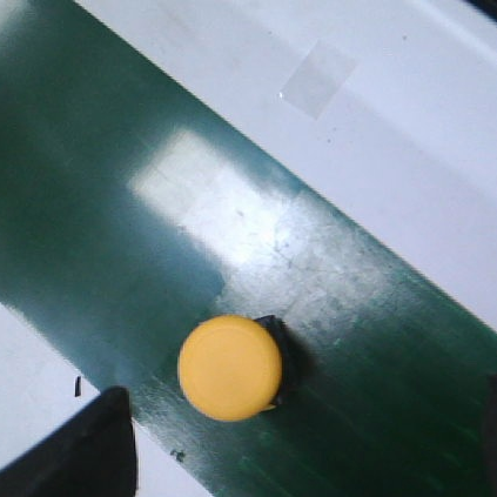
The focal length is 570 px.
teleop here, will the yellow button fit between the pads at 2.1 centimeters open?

no

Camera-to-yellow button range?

18.4 centimeters

